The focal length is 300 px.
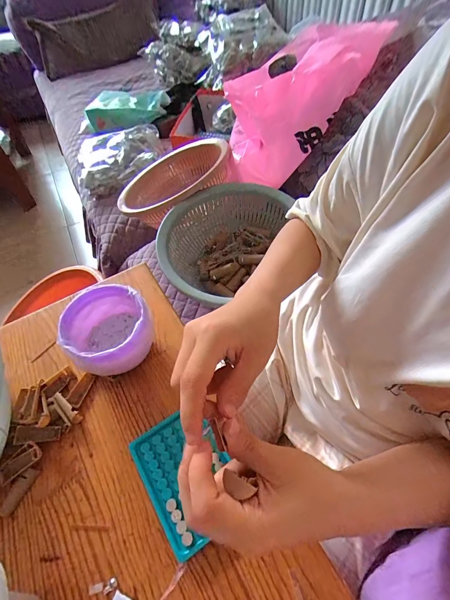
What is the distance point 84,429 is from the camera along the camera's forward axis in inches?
15.27

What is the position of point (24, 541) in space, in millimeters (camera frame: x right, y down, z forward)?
(-216, 260, 320)

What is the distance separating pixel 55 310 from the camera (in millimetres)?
502

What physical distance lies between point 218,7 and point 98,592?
1.646 meters

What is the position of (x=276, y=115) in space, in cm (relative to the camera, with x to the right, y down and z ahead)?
(10.3, -36.8, 59.3)

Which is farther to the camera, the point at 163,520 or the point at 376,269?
the point at 163,520

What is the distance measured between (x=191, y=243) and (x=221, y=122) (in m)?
0.490

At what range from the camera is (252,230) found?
0.634 meters

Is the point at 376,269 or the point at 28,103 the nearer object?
the point at 376,269

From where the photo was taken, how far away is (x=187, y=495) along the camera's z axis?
18.3 centimetres

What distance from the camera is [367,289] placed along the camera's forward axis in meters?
0.274

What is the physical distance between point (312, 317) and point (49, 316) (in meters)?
0.420

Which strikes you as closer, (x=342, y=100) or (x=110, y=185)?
(x=342, y=100)

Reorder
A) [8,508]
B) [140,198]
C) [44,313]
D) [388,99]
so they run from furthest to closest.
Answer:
[140,198] > [44,313] > [8,508] > [388,99]

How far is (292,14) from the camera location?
1088mm

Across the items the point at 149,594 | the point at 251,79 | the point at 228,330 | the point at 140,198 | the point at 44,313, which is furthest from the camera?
the point at 140,198

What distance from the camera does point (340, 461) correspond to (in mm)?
374

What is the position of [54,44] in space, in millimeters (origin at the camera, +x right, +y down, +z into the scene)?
(-826, -1237, 1443)

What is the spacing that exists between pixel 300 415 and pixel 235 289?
26.2cm

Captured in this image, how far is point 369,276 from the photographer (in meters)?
0.270

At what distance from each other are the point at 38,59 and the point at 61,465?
205.6cm

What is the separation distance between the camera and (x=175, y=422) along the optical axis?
0.377m

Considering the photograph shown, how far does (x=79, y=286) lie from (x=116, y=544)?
2.197 feet
